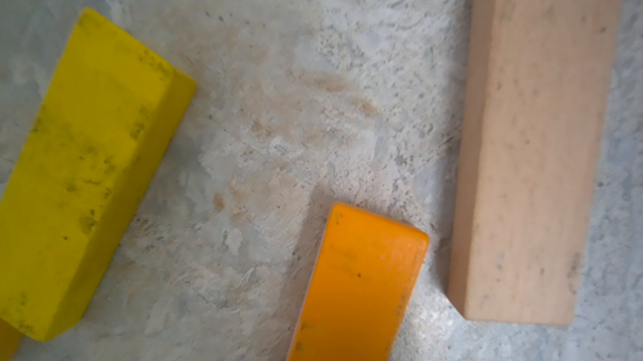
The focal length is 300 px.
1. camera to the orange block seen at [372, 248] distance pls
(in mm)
The range from the camera to the orange block seen at [372, 248] is 82 mm.
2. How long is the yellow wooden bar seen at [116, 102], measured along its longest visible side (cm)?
Measured end to end, the yellow wooden bar seen at [116, 102] is approximately 8.7 cm.
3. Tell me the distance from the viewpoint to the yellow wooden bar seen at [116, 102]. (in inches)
The range from the camera to the yellow wooden bar seen at [116, 102] is 3.1 in.
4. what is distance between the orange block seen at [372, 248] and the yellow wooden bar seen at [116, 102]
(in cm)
The straight-line distance between the orange block seen at [372, 248] and the yellow wooden bar seen at [116, 102] is 7.7 cm.
